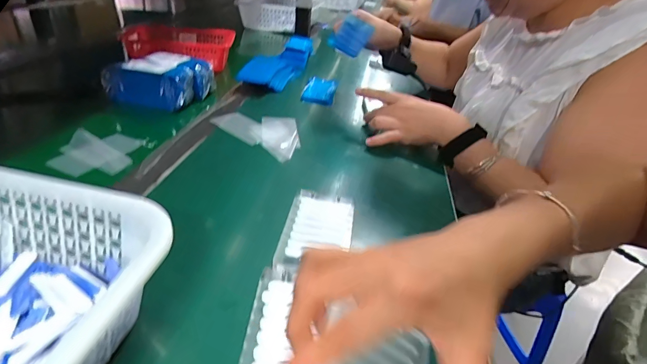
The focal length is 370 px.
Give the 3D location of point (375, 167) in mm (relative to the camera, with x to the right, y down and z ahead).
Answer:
(77, -21, 550)

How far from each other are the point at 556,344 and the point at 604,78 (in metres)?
0.70

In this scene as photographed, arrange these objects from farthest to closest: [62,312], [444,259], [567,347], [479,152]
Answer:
[567,347]
[479,152]
[62,312]
[444,259]

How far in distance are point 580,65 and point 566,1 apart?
12.5 centimetres

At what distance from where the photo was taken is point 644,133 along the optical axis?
0.48m

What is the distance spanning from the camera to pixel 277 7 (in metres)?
1.11

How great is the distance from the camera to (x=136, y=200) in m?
0.27

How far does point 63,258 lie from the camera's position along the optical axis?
287 mm

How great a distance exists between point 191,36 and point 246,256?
590mm

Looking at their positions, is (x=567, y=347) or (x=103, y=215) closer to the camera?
(x=103, y=215)

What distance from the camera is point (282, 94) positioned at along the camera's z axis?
730 millimetres

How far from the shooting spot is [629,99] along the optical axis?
45.4cm

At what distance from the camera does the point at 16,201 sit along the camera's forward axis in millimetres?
279

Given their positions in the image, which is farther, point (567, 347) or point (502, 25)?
point (567, 347)

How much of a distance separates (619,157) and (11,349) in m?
0.66

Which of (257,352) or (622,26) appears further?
(622,26)

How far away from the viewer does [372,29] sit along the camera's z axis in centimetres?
64.5

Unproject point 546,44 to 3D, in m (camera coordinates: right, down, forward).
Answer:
(0.303, -0.185, 0.504)

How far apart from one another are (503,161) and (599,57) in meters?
0.15

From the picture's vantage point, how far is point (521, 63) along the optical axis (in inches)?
21.03

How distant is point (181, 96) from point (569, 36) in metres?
0.56

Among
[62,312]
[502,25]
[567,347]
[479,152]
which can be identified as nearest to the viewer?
[62,312]

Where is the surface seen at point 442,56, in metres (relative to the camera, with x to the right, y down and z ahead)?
(0.260, -0.275, 0.813)
